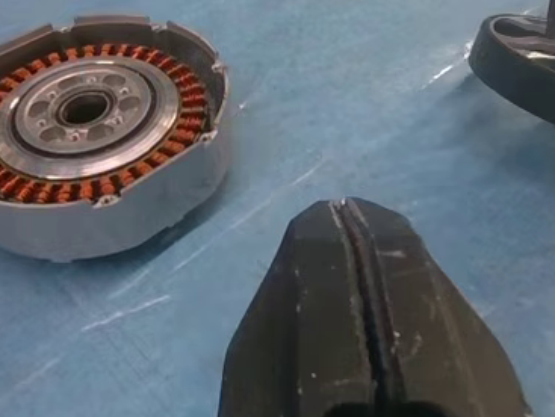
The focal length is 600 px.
Operator: The spot at pixel (x=312, y=363) or the housing @ (x=82, y=124), which one's closer?
Robot: the spot at pixel (x=312, y=363)
Operator: whats closer to the camera the spot at pixel (x=291, y=272) or the spot at pixel (x=161, y=244)
Robot: the spot at pixel (x=291, y=272)
Operator: how much behind the spot at pixel (x=537, y=401) is the spot at pixel (x=226, y=245)
Robot: approximately 3.3 cm
Operator: From the camera's viewpoint, is the spot at pixel (x=357, y=343) closer in than the spot at pixel (x=409, y=160)?
Robot: yes
Operator: For the log: distance between the housing @ (x=82, y=124) and the spot at pixel (x=161, y=244)?
Robot: approximately 4.5 cm
Operator: Length of the straight line joining the spot at pixel (x=312, y=363) and the spot at pixel (x=409, y=160)?
Robot: approximately 15.3 cm
